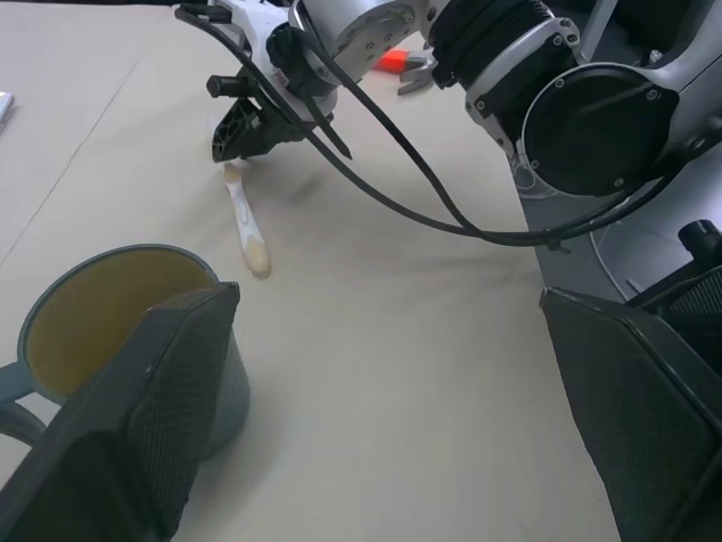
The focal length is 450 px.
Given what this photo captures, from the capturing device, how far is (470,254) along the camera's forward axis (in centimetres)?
33.6

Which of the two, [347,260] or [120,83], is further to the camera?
[120,83]

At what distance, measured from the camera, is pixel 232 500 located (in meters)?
0.232

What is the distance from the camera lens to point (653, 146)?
9.42 inches

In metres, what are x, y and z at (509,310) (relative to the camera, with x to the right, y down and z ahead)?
(0.102, 0.027, 0.308)

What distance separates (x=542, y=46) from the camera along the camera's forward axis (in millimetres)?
239

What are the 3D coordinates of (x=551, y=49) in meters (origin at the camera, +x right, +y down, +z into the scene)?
(0.103, -0.120, 0.239)

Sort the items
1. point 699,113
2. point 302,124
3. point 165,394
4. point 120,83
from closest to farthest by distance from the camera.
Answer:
point 165,394 < point 699,113 < point 302,124 < point 120,83

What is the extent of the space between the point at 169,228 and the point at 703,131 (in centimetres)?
36.0

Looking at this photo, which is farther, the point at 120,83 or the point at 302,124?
the point at 120,83

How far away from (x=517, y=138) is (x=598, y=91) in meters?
0.051

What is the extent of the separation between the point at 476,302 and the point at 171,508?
268 mm

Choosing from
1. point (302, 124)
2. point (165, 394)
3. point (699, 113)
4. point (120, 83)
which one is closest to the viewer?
point (165, 394)

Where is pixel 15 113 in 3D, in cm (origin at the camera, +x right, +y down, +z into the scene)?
(-35.9, -16.4, 46.0)

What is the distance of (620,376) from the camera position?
74 millimetres

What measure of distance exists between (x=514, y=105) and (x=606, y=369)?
8.56 inches

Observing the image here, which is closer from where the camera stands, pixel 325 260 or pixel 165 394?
pixel 165 394

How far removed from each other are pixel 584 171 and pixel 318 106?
17.9 cm

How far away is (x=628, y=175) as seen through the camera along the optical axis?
249 mm

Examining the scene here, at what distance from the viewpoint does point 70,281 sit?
0.190 m

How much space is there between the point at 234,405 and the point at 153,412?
19.6 cm

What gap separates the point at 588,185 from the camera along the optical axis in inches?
10.04

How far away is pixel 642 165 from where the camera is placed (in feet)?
0.805
